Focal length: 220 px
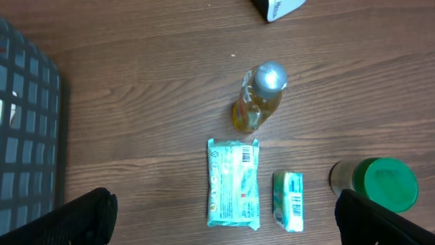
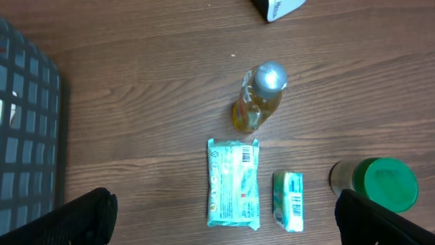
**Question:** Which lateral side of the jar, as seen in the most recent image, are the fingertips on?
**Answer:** Left

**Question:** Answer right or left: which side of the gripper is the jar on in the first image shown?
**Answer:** Right

